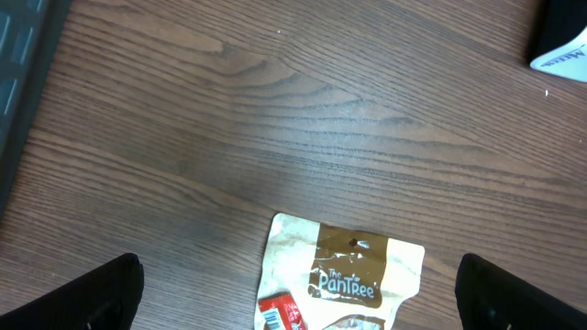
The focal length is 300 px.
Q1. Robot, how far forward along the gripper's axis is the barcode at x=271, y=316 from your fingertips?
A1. 4.2 in.

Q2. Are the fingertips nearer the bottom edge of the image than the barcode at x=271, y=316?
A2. Nope.

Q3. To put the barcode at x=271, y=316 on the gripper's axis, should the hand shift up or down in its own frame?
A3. Down.

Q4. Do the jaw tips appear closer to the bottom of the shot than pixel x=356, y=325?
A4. Nope.

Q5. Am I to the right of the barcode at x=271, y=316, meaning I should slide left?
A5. Yep.

